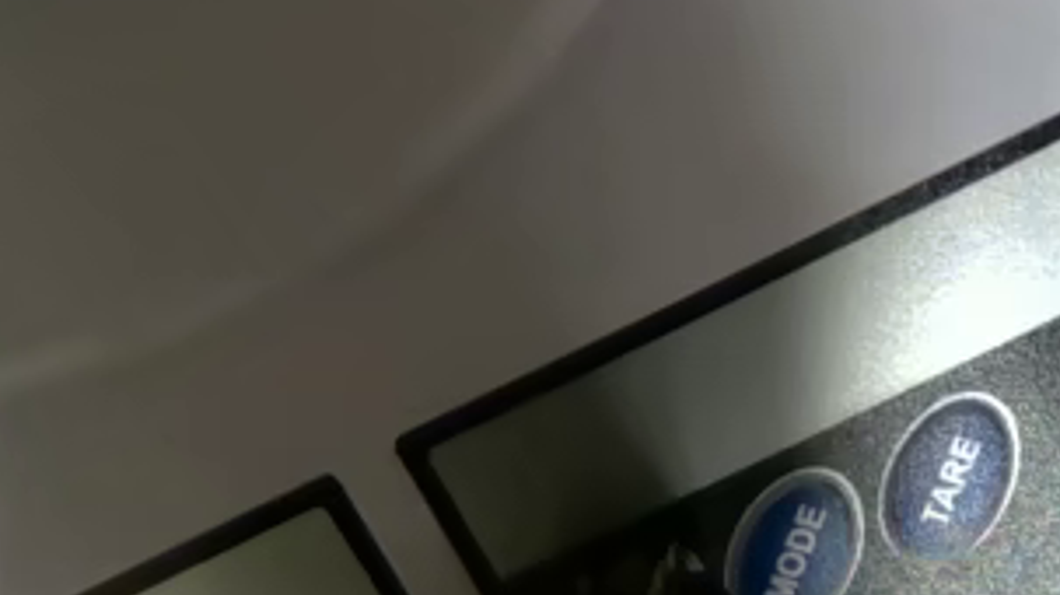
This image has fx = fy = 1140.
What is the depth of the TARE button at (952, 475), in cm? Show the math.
True size ≈ 1.5 cm
Opposite edges: (909, 552), (996, 400)
Apparent size = sqrt((996 - 909)^2 + (552 - 400)^2) = 175 px
Distance from the camera = focal length * true size / apparent size = 1140 * 1.5 / 175 = 9.8 cm
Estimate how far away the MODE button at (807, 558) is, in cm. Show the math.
True size ≈ 1.1 cm
Opposite edges: (746, 521), (848, 583)
Apparent size = sqrt((848 - 746)^2 + (583 - 521)^2) = 119 px
Distance from the camera = focal length * true size / apparent size = 1140 * 1.1 / 119 = 10.5 cm
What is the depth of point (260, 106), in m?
0.08
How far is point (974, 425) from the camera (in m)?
0.10
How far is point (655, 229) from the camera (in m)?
0.09
